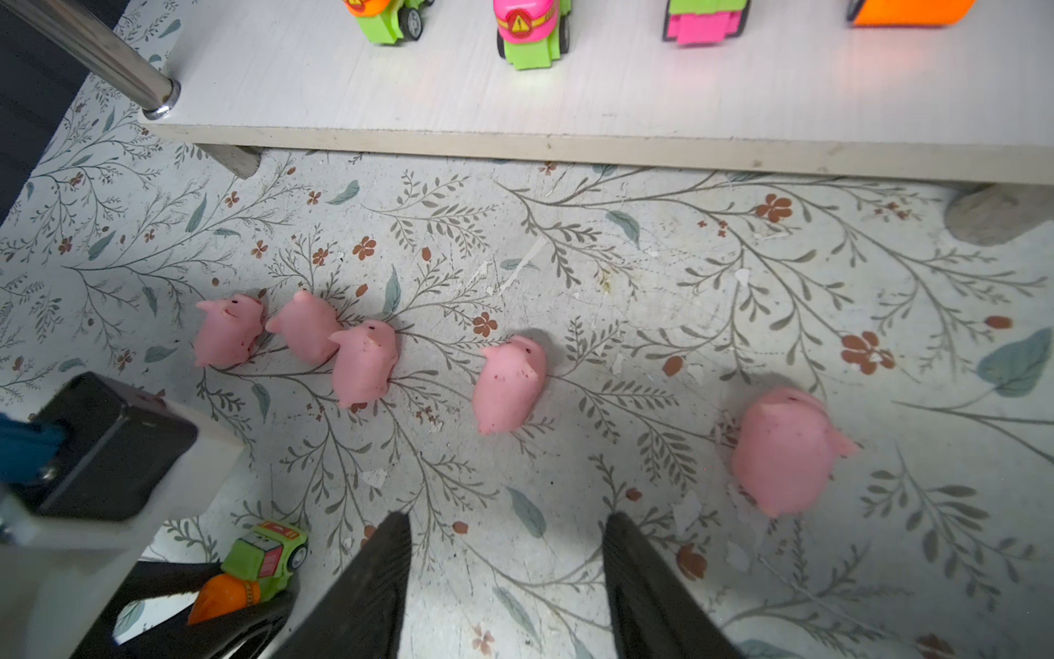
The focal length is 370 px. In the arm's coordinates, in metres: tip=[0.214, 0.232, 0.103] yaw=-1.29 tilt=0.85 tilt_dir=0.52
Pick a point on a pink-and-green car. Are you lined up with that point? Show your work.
Pink-and-green car: pixel (532, 21)
Spot straight below the gripper: (556, 500)
Gap right in the image ≈ 0.013 m (measured parallel to the ground, though from here the point appears left of the landing spot)
Gap up in the image ≈ 0.169 m
Image right, in the arm's axes = (cos(yaw), sin(yaw)) = (cos(-1.29), sin(-1.29)) = (0.277, -0.961)
Image up, in the arm's axes = (-sin(yaw), cos(yaw)) = (0.961, 0.277)
Move = gap right * image right + gap up * image up = 0.013 * (0.277, -0.961) + 0.169 * (0.961, 0.277) = (0.166, 0.034) m
Target = tip + move = (0.214, 0.232) + (0.166, 0.034) = (0.380, 0.266) m
Length of the move = sqrt(0.166^2 + 0.034^2) = 0.169 m
Lined up (within 0.02 m)? 0.169 >= 0.02, so no
